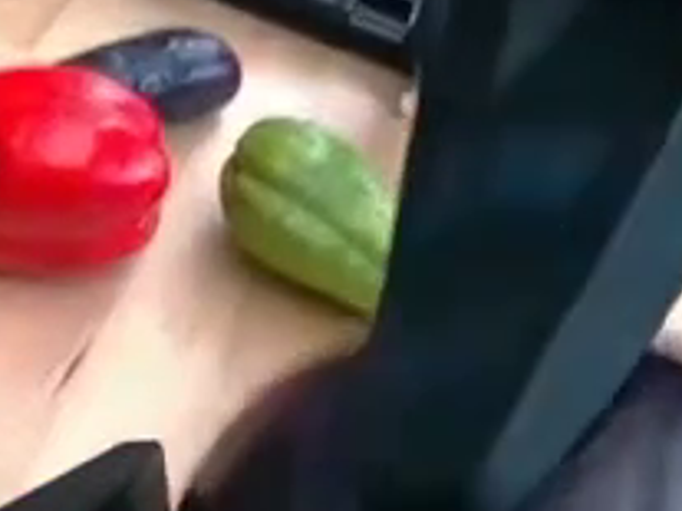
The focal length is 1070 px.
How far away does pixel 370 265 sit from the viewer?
472mm

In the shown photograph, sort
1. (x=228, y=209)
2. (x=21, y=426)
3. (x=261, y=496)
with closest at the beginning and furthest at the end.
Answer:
(x=261, y=496) → (x=21, y=426) → (x=228, y=209)

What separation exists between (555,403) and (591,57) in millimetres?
33

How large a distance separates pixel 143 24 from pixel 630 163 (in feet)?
1.873

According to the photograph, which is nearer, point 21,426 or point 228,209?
point 21,426

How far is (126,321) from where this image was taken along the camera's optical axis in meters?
0.460

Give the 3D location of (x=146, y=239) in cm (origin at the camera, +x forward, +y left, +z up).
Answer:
(45.7, 8.1, 0.6)

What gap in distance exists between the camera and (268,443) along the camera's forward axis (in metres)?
0.096

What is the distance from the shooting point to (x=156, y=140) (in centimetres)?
44.4

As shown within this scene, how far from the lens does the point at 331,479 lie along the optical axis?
90mm

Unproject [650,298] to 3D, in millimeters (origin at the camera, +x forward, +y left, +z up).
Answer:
(89, -26, -4)

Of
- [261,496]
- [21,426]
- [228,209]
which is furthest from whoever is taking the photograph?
[228,209]

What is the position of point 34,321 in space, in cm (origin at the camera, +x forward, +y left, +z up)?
(44.4, 12.4, -2.7)

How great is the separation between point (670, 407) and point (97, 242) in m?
0.369

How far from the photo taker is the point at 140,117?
1.450 feet

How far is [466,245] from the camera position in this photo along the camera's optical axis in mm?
94

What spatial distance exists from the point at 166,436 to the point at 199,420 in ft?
0.054

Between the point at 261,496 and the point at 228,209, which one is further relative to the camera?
the point at 228,209

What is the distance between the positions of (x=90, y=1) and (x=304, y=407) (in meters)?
0.573

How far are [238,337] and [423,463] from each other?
39.2 centimetres

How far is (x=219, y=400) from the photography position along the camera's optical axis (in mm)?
443

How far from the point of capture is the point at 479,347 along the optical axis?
0.088 m
